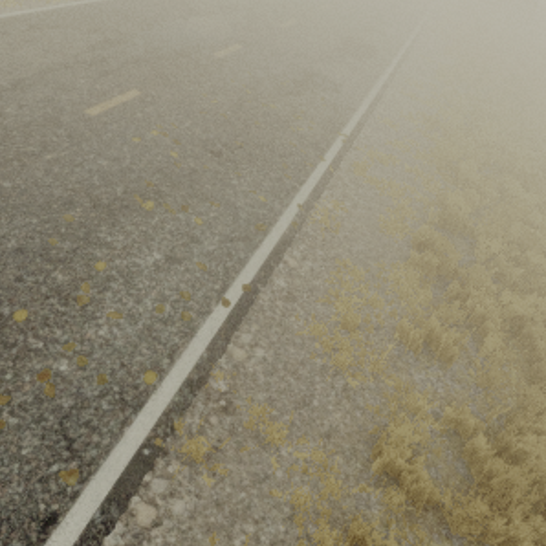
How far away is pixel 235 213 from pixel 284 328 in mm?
2088

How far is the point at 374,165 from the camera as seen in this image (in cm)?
1214

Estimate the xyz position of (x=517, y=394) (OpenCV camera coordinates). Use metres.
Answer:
(3.30, 1.57, 8.15)

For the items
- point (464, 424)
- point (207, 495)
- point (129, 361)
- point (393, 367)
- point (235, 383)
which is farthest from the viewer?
point (393, 367)

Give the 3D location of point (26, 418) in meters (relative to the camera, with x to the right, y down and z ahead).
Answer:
(-2.03, 1.15, 5.30)

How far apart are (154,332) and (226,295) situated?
1.13 meters

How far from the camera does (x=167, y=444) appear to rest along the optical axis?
5.74m

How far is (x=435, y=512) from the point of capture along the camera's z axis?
6191mm

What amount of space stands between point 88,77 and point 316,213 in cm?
482

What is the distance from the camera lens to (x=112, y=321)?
20.9 ft

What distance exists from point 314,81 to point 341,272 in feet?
24.7

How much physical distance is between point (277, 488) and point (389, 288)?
12.7 feet

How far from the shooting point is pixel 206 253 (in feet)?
25.4

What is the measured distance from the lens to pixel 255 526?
5.49 meters

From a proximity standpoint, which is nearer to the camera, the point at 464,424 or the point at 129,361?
the point at 129,361

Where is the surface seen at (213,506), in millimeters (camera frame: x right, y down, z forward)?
(-488, 1925, 5503)

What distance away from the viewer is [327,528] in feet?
18.0

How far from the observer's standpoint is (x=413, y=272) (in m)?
9.12

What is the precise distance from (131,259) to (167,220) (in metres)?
1.00

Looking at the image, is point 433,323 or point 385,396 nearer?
point 385,396

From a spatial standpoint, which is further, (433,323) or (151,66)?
(151,66)

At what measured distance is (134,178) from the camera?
27.5ft

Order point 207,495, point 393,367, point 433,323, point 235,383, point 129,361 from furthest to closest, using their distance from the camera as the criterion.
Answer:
point 433,323 > point 393,367 > point 235,383 > point 129,361 > point 207,495
